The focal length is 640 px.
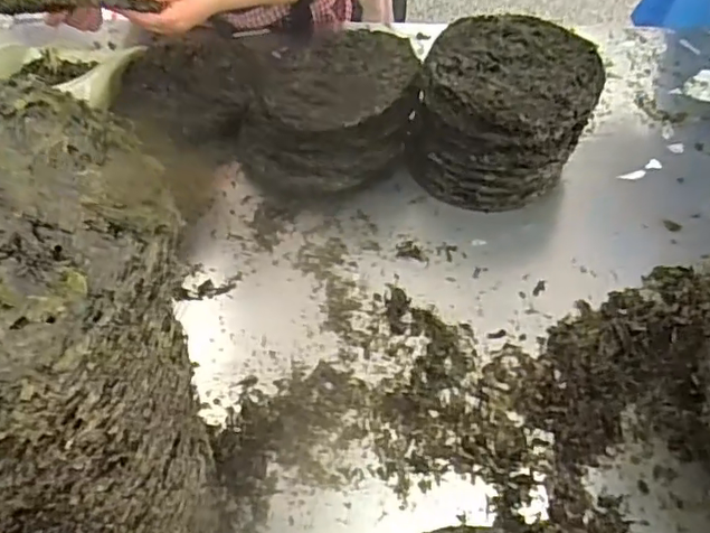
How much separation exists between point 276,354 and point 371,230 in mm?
205

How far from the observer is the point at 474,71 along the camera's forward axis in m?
0.76

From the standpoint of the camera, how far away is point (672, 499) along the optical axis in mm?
614

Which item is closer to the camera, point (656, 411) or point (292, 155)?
point (656, 411)

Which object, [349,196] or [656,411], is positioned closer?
[656,411]

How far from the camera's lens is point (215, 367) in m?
0.71

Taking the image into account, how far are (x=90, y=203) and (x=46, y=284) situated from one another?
48 mm

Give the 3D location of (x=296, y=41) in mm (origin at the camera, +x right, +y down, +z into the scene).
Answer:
(-95, -363, 1039)

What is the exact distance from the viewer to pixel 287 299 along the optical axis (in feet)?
2.47

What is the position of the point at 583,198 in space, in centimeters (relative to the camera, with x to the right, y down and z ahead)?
(29.2, -8.7, 84.0)

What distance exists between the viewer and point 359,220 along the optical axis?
819mm

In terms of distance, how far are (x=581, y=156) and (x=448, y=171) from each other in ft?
0.65

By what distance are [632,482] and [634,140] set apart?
1.572 feet

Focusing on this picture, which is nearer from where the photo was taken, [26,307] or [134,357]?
[26,307]

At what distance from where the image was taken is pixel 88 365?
0.27m

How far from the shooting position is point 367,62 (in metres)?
0.84

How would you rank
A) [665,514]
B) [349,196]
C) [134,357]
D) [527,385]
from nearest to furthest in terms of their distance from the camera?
[134,357] → [665,514] → [527,385] → [349,196]

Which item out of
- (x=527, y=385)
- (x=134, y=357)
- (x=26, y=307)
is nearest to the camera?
(x=26, y=307)

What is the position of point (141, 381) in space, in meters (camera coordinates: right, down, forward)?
(-0.114, 0.061, 0.339)

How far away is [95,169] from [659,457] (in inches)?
23.01

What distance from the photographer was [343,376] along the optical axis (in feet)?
2.28

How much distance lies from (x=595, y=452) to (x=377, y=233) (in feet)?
1.14

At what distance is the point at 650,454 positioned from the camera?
0.64 m
